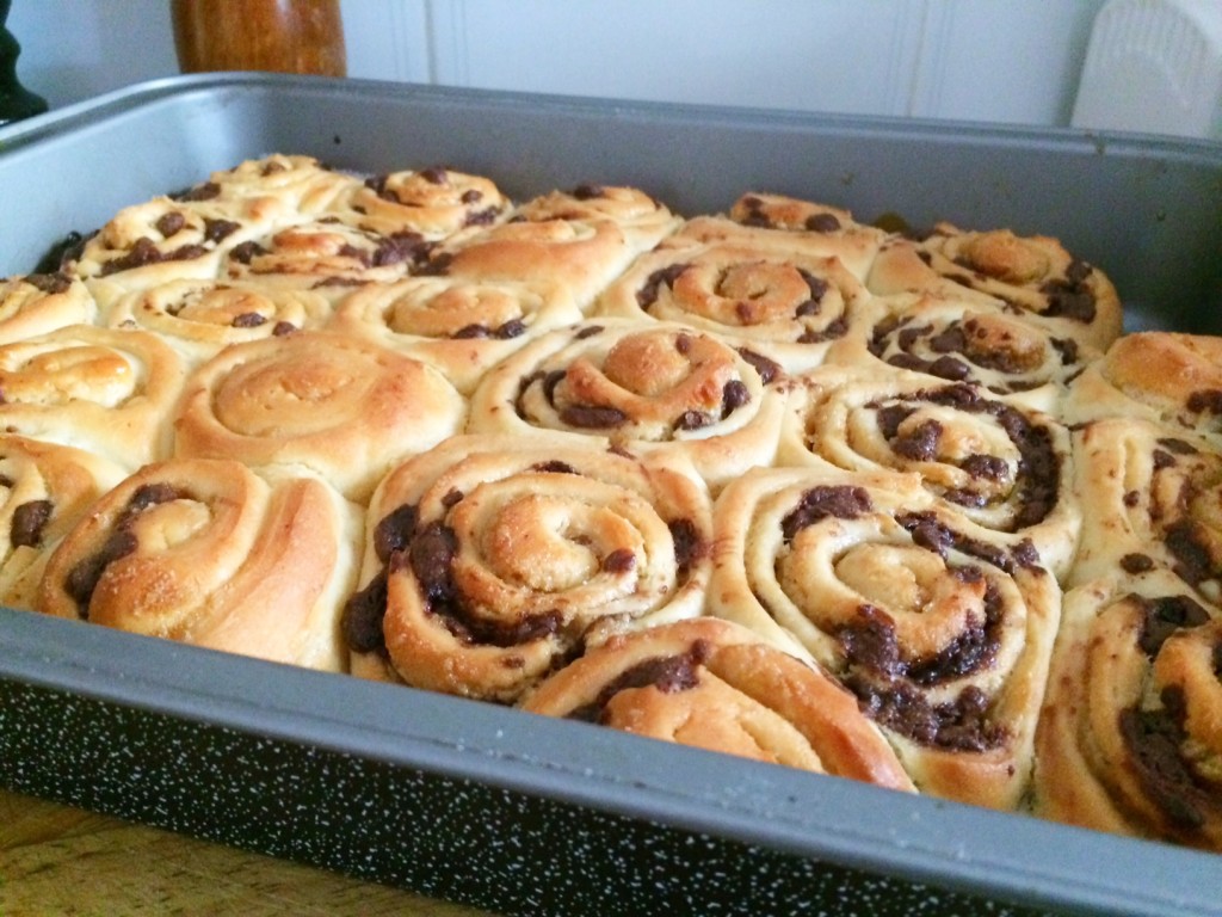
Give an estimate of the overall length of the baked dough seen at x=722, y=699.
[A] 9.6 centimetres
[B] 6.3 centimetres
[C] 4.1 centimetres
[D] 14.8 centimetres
B
